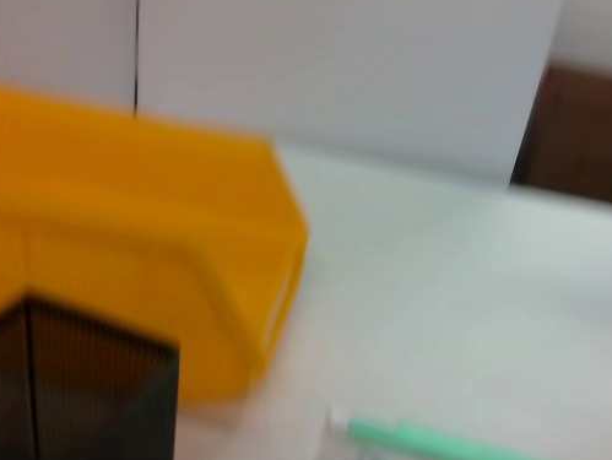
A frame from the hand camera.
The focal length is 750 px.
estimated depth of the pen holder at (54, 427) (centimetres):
34.0
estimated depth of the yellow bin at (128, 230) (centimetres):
35.5
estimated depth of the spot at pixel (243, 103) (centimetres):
80.7
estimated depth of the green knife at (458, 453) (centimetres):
41.9
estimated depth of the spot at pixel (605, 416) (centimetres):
47.0
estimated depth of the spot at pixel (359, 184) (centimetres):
76.2
